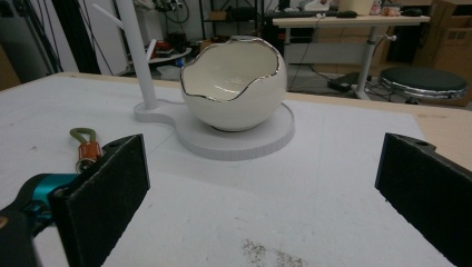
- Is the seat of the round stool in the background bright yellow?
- No, the seat of the round stool is dark rather than bright yellow.
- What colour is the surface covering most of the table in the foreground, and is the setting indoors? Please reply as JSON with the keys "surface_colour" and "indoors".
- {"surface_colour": "white", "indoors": true}
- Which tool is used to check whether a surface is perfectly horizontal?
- A spirit level
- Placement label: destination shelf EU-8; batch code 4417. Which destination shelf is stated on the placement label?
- Shelf EU-8
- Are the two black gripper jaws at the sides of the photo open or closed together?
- Open, spread apart
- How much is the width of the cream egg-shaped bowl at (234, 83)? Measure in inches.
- Approximately 4.8 in
